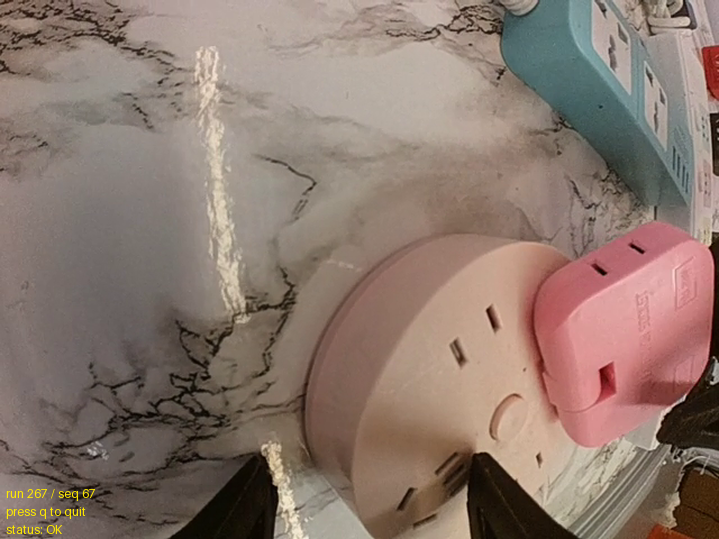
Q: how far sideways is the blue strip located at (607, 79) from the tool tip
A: Right: 8.4 centimeters
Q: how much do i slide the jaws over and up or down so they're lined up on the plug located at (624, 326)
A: Right: 6.5 centimeters / up: 4.2 centimeters
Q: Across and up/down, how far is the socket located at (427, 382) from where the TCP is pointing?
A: Right: 1.2 centimeters / up: 3.2 centimeters
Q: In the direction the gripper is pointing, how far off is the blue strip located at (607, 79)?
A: Around 6.0 centimeters
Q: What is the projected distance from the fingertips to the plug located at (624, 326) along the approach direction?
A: Around 0.7 centimeters
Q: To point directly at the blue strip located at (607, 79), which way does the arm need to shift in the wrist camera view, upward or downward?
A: Up
